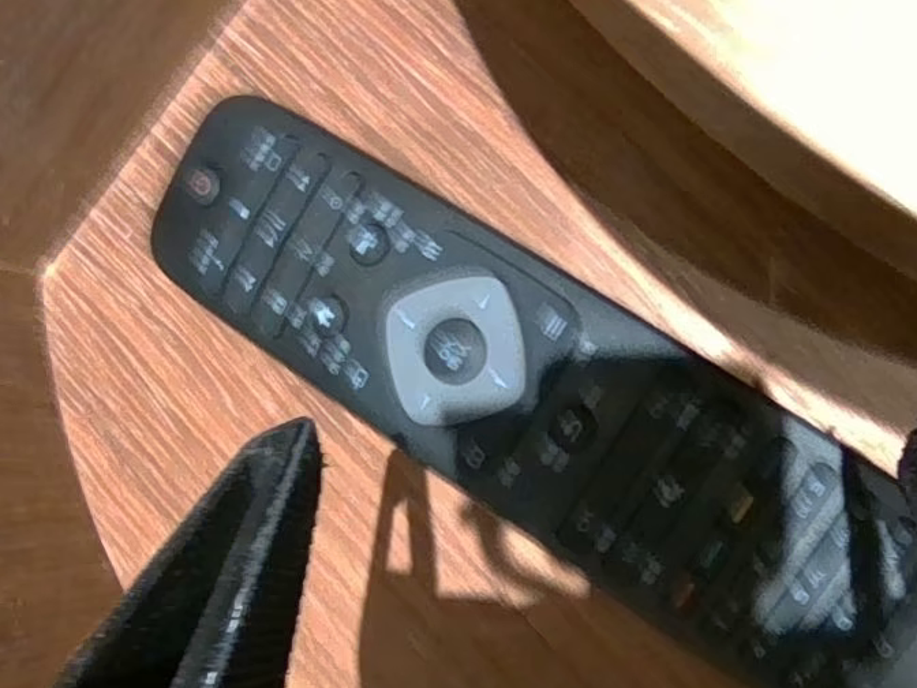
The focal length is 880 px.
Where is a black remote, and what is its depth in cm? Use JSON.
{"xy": [722, 516], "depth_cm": 17.4}
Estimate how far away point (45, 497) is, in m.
0.208
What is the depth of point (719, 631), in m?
0.176
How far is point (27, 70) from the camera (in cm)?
18.0
